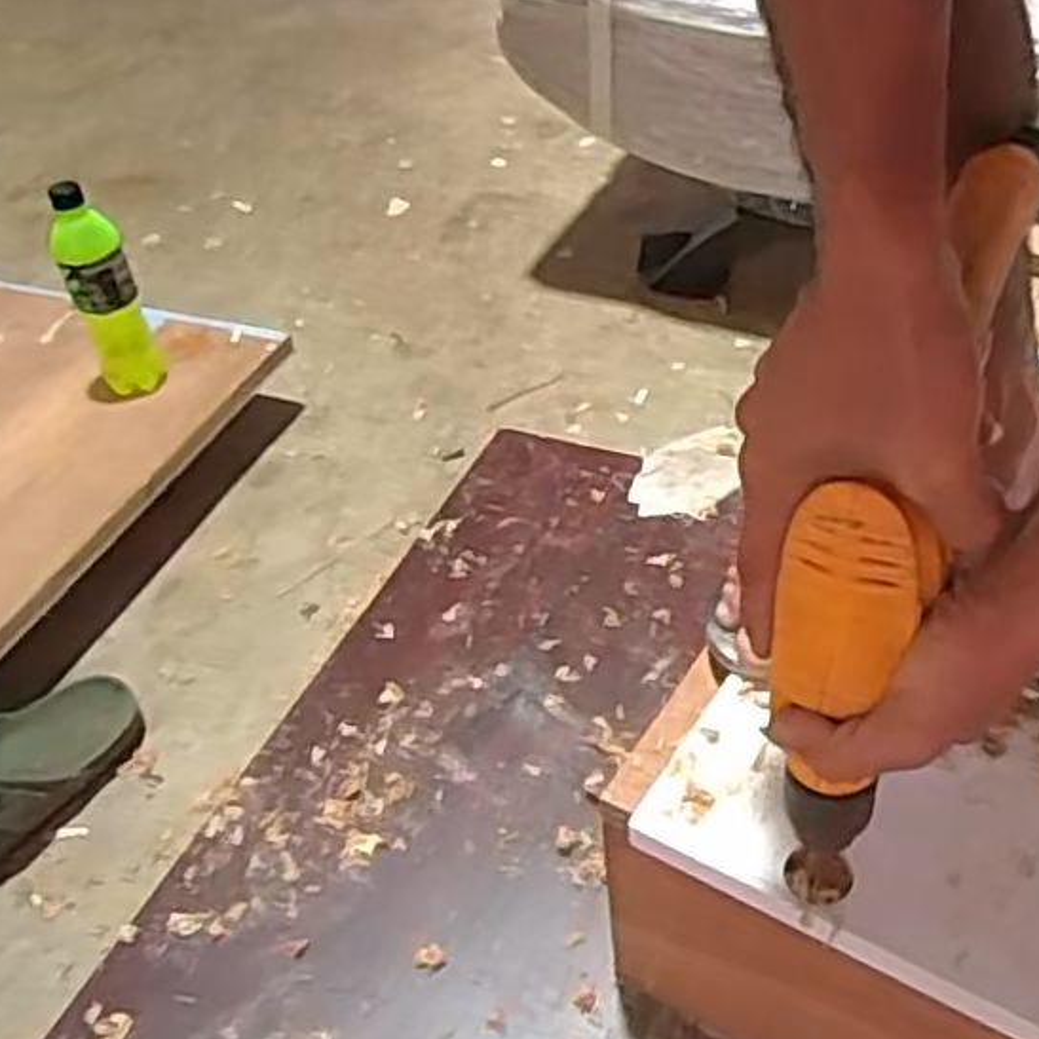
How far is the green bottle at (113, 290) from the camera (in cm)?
115.9
